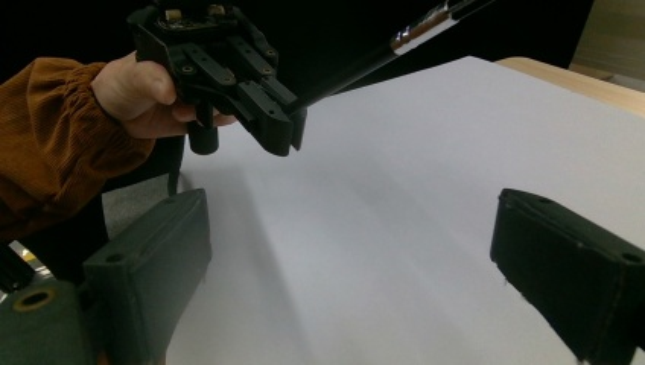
Question: Camera distance of point <492, 114> in metres? Roughly is fine.
Answer: Point <492, 114> has a depth from the camera of 0.40 metres.

Question: What's the camera's distance to point <50, 116> in metres? Roughly is fine.
Answer: The distance from the camera to point <50, 116> is 0.26 metres.

Question: Please verify whether the lens is less than 0.16 metres from point <242, 193>. (Y/N)
Answer: N

Question: Tell me: point <277, 193> or point <90, 110>, which is nearer the camera?
Answer: Comparing point <277, 193> and point <90, 110>, the smaller distance from the camera belongs to point <90, 110>.

